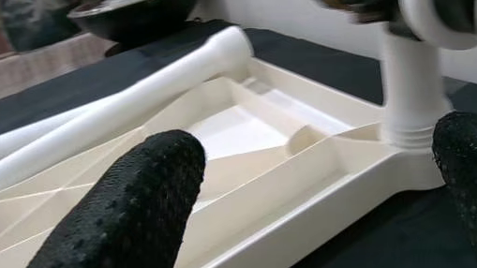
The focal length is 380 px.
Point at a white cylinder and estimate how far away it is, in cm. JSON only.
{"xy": [417, 103], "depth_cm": 25.5}
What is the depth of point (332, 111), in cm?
36.8
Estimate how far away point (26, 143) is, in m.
0.408
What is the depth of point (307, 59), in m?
0.517
